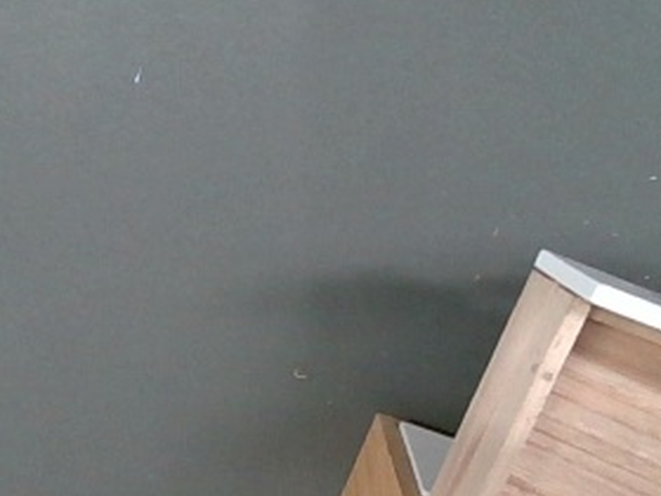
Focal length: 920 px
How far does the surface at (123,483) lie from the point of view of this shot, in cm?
58.8 cm, roughly.
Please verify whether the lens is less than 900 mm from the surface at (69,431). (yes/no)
Yes.
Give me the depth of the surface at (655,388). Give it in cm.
That's 45.3 cm.
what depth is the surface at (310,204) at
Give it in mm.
559 mm or so.
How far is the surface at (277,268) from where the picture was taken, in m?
Estimated at 0.566 m.
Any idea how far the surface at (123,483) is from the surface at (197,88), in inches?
roughly 10.2 in
